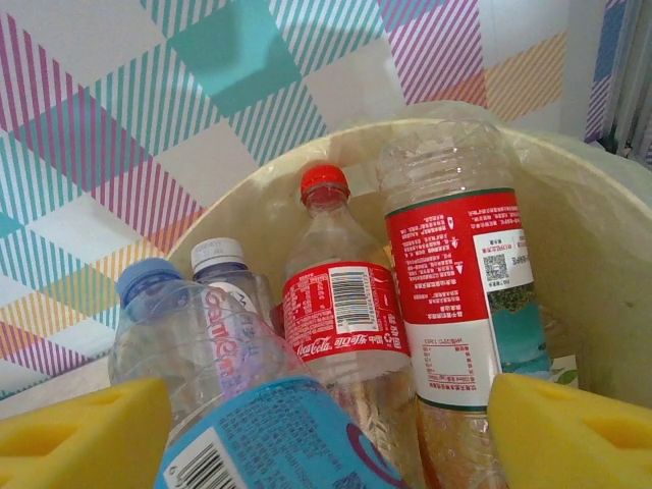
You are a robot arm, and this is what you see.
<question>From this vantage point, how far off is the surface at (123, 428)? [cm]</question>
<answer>7.4 cm or so.</answer>
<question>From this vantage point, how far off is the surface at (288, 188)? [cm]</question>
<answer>It's about 27.0 cm away.</answer>
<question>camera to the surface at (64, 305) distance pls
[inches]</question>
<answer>22.0 in or so.</answer>
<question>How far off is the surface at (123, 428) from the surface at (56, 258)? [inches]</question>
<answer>19.9 in</answer>
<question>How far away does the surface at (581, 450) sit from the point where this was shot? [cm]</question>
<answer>6.1 cm from the camera.</answer>
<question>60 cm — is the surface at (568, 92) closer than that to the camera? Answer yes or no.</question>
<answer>yes</answer>
